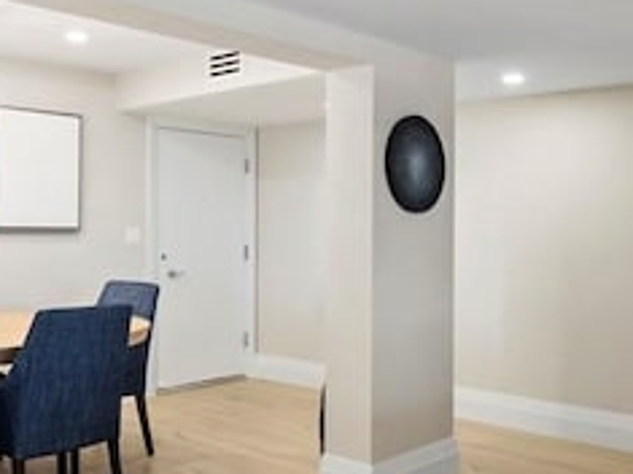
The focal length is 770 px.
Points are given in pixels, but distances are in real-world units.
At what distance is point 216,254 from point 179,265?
376 mm

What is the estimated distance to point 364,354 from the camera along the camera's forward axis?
343 cm

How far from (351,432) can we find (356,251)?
2.62 ft

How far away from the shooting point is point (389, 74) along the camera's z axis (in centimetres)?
350

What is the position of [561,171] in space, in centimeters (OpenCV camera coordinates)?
(145, -40, 474)

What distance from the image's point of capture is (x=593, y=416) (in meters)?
4.58

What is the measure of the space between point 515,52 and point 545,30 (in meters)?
0.41

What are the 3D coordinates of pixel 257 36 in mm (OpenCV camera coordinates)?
(-230, -753, 2858)

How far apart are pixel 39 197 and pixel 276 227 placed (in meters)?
1.95

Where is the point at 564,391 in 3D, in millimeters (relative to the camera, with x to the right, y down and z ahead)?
(1446, 909, 4710)

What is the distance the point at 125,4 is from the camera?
2.38 metres

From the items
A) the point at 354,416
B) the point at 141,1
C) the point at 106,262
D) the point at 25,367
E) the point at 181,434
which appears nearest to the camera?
the point at 141,1

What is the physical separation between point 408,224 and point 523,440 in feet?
5.84

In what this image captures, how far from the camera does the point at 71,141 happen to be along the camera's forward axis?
5048 mm

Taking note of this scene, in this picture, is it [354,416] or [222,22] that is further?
[354,416]

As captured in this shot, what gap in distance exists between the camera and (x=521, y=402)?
16.0 feet

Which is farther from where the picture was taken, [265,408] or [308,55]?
[265,408]

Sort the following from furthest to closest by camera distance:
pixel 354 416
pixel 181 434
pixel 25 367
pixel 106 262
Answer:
pixel 106 262 → pixel 181 434 → pixel 354 416 → pixel 25 367

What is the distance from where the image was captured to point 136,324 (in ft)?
12.9

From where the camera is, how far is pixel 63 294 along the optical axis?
16.6 ft

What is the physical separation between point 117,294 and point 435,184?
197 cm

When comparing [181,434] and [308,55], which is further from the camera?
[181,434]

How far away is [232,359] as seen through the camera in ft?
20.2
